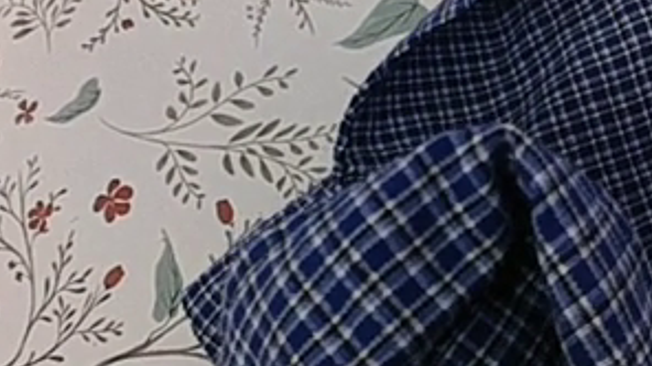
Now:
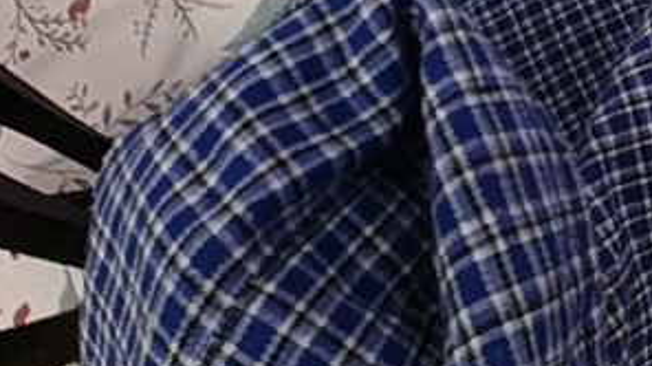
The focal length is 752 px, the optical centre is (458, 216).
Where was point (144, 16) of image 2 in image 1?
[258, 2]
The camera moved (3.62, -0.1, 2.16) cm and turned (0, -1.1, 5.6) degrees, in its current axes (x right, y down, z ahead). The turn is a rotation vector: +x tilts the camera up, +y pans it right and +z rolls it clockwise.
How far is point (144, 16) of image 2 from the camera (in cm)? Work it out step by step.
In image 1: (258, 2)
Lens distortion: too large to triangulate
Depth by eye ~ 25.5 cm
